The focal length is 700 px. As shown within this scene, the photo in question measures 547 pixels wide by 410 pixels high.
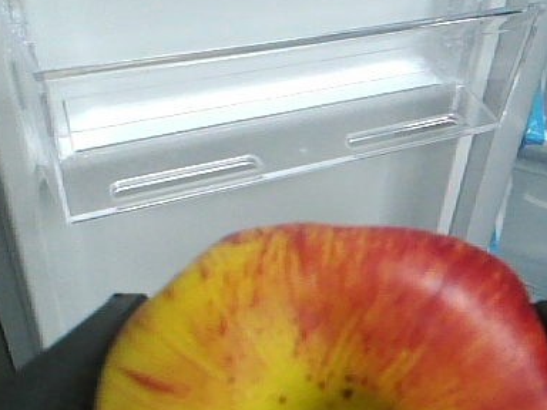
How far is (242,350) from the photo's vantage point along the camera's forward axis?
3.49 inches

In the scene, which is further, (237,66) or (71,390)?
(237,66)

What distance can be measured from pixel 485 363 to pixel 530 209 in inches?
46.86

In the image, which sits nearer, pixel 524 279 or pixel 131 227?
pixel 131 227

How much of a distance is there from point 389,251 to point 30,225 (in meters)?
0.333

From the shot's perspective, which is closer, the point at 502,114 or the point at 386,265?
the point at 386,265

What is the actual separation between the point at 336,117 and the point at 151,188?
12.4cm

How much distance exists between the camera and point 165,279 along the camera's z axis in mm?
515

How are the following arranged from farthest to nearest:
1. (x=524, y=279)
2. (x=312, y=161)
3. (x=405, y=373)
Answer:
(x=524, y=279) > (x=312, y=161) > (x=405, y=373)

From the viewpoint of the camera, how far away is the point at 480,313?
9.2 centimetres

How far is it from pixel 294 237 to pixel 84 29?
302 mm

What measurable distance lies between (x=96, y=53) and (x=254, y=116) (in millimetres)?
96

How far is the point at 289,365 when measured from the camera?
0.090m

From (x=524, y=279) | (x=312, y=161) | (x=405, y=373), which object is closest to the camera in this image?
(x=405, y=373)

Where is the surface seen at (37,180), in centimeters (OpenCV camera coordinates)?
(-12.2, -1.3, 38.1)

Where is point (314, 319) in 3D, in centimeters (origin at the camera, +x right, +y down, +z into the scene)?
(0.5, 1.5, 9.2)

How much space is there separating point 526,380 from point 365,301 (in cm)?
2.2

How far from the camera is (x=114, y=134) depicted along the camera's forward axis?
1.305 feet

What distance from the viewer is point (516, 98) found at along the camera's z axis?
490 mm

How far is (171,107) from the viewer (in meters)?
0.413

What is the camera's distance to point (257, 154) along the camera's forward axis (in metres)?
0.396

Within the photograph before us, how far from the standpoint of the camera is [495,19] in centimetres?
38.2

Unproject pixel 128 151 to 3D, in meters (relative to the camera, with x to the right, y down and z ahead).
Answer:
(-0.079, -0.029, 0.394)
